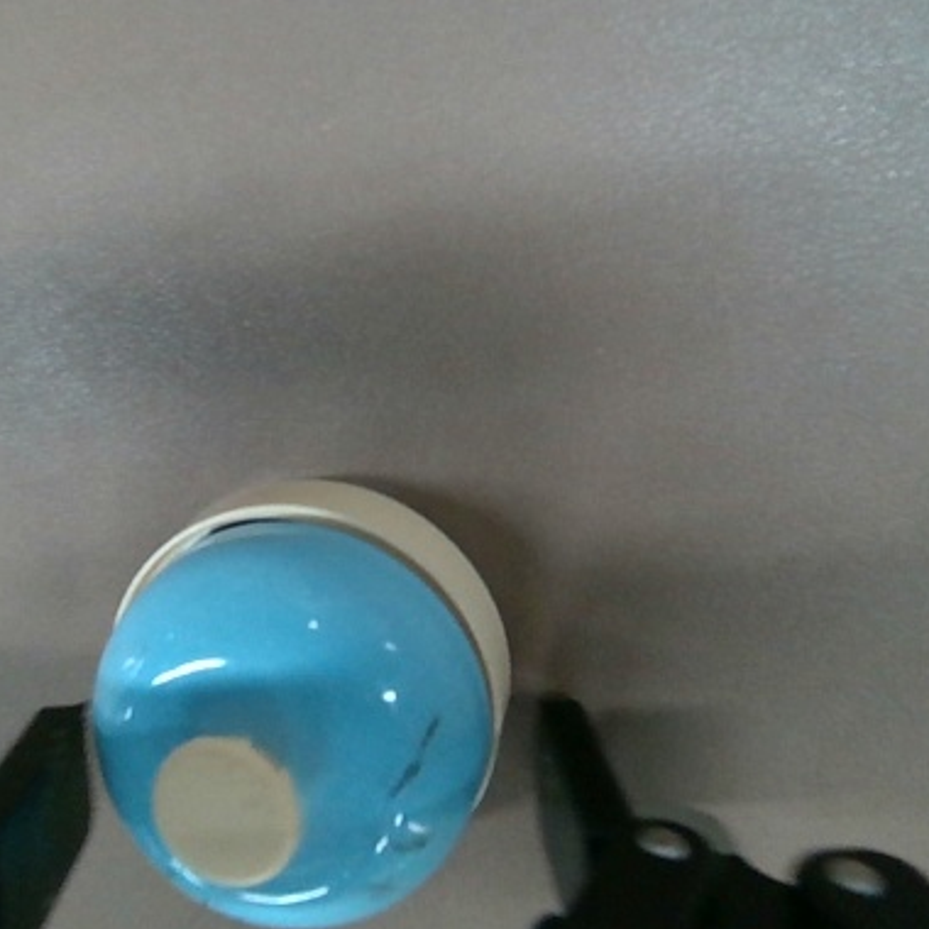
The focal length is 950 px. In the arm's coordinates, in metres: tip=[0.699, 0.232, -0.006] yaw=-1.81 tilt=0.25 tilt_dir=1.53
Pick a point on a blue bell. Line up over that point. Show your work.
Blue bell: pixel (306, 739)
Where the gripper would land: (309, 734)
Gap right in the picture ≈ 0.012 m
Gap up in the picture ≈ 0.020 m
Picture right, in the arm's axes = (cos(yaw), sin(yaw)) = (cos(-1.81), sin(-1.81)) = (-0.237, -0.972)
Picture up, in the arm's axes = (-sin(yaw), cos(yaw)) = (0.972, -0.237)
Move = gap right * picture right + gap up * picture up = 0.012 * (-0.237, -0.972) + 0.020 * (0.972, -0.237) = (0.017, -0.016) m
Target = tip + move = (0.699, 0.232) + (0.017, -0.016) = (0.716, 0.216) m
Length of the move = sqrt(0.017^2 + (-0.016)^2) = 0.023 m
Lined up already (within 0.02 m)? 0.023 >= 0.02, so no
